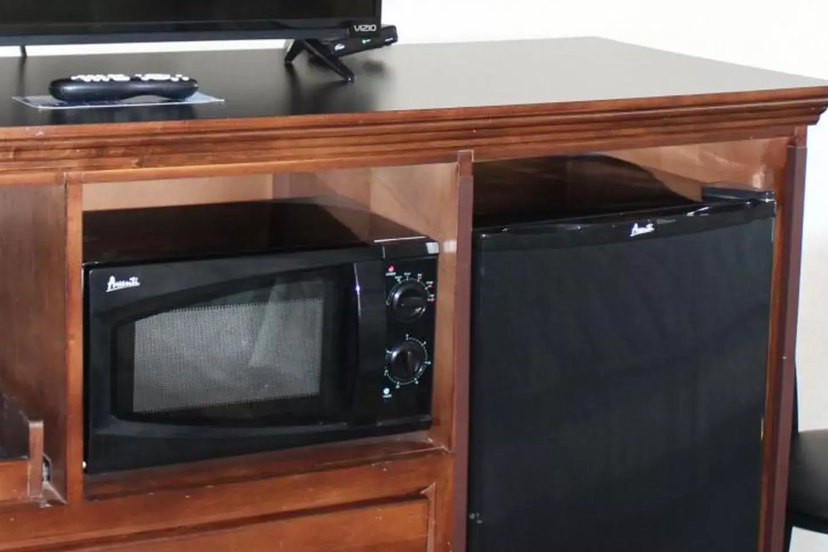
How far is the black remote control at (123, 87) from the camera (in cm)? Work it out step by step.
Opposite edges: (49, 91), (197, 85)
True size across the view ≈ 16.7 cm
Apparent size = √((197 − 49)² + (91 − 85)²) = 148 px
Focal length ≈ 1680 px
Distance = focal length × true size / apparent size = 1680 × 16.7 / 148 = 189.6 cm
